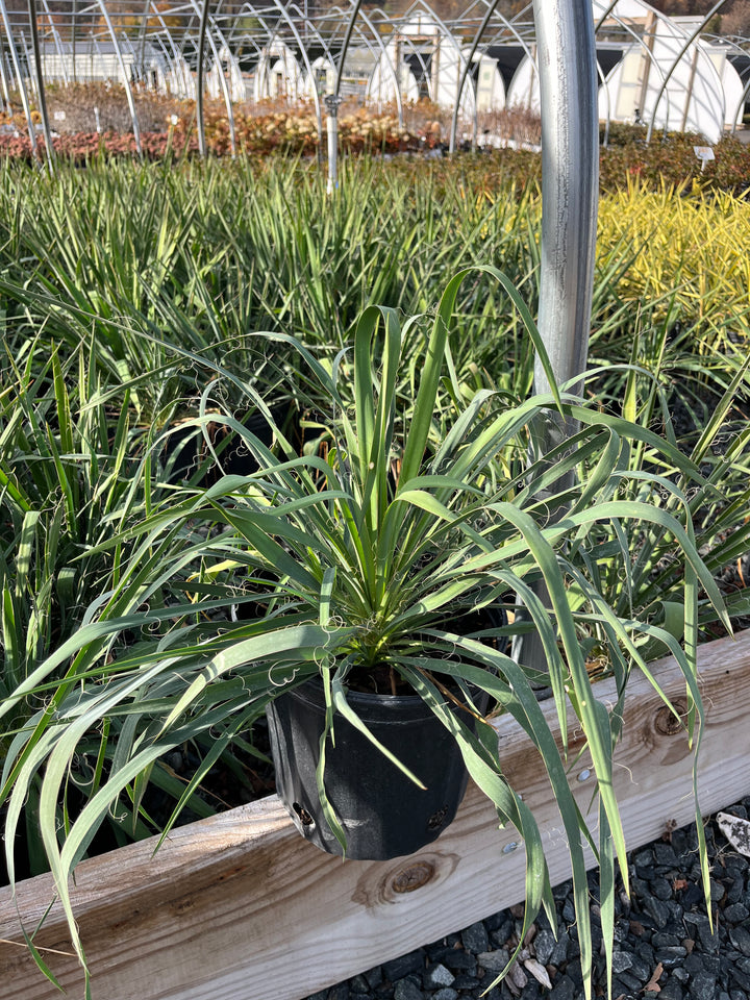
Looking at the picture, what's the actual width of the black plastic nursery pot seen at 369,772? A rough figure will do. approx. 20 cm
